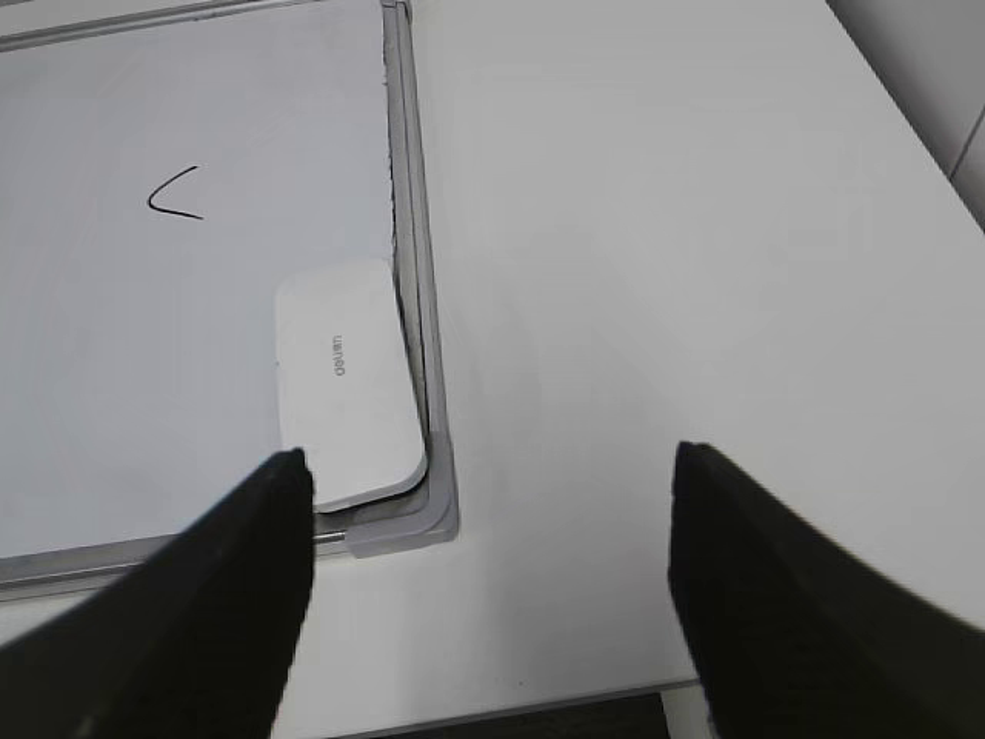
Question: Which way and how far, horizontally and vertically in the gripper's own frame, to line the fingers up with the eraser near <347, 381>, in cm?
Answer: The gripper should go 6.0 cm left and 8.2 cm down.

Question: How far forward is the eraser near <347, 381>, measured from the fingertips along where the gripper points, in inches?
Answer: Roughly 7.9 in ahead of the tips.

